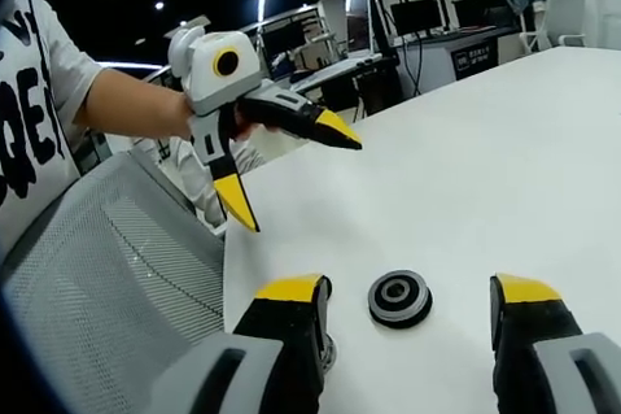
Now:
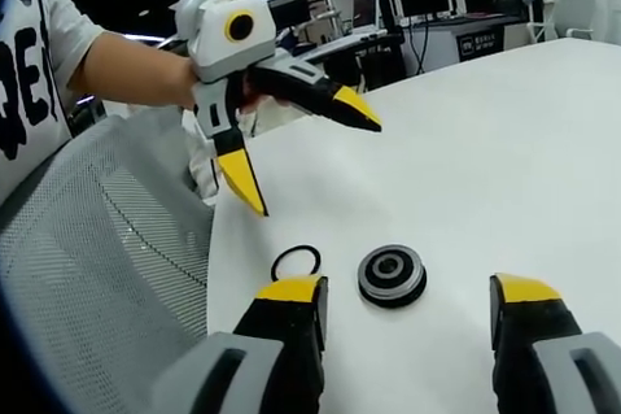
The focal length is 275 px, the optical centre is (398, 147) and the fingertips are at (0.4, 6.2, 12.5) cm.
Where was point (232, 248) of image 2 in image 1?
[244, 276]
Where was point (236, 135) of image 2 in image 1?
[229, 161]
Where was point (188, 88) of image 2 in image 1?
[184, 121]
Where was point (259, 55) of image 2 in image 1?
[247, 87]
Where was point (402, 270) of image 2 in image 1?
[409, 294]
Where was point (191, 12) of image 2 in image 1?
[181, 52]
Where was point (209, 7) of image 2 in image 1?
[198, 45]
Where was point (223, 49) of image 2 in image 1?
[213, 84]
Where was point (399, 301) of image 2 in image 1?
[406, 322]
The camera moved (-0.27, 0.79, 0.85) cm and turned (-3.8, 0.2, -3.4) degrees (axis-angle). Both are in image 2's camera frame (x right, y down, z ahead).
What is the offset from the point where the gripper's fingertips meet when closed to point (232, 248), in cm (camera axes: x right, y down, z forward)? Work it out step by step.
Same point in image 1: (244, 276)
Lens distortion: too large to triangulate
Depth by eye ≈ 22.6 cm
Right of the camera ≈ -16.6 cm
Down from the camera ≈ 10.1 cm
Offset = (right, down, depth) − fingertips = (-16.6, 10.1, 22.6) − (0.4, 6.2, 12.5) = (-17.0, 3.9, 10.1) cm
Between the fingers? no
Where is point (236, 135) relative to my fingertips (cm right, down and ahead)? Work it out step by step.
Same point in image 1: (229, 161)
Lens distortion: too large to triangulate
Depth by eye ≈ 17.1 cm
Right of the camera ≈ -11.5 cm
Down from the camera ≈ -0.9 cm
Offset = (right, down, depth) − fingertips = (-11.5, -0.9, 17.1) − (0.4, 6.2, 12.5) = (-11.9, -7.1, 4.6) cm
Between the fingers? no
